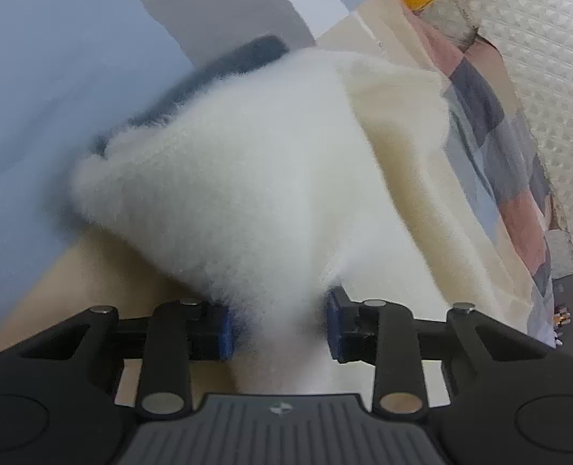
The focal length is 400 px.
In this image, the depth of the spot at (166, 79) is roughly 0.212 meters.
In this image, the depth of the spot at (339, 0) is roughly 0.517 meters.
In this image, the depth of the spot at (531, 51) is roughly 0.976 meters.
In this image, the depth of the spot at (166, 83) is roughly 0.211 meters.
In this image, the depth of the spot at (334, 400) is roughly 0.066 meters.
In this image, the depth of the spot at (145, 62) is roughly 0.202 meters.
